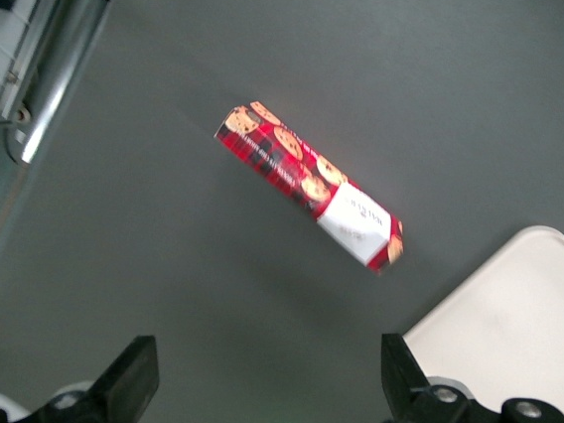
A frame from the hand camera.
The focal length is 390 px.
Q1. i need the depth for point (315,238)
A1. approximately 51.4 centimetres

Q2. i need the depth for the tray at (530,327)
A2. approximately 49.0 centimetres

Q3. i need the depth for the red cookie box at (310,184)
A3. approximately 42.4 centimetres

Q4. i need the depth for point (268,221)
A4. approximately 51.8 centimetres

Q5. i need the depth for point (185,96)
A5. approximately 50.6 centimetres

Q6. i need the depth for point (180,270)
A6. approximately 55.8 centimetres

